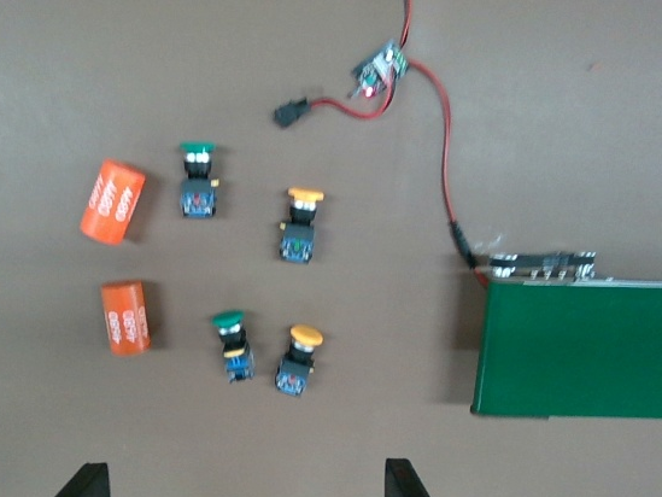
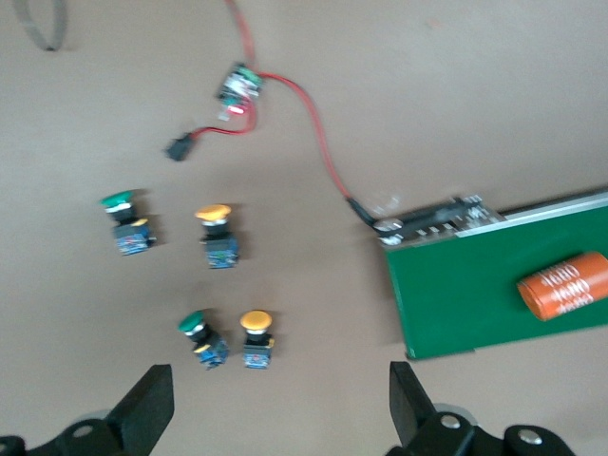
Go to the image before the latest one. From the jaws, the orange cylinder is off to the left as seen in the photo.
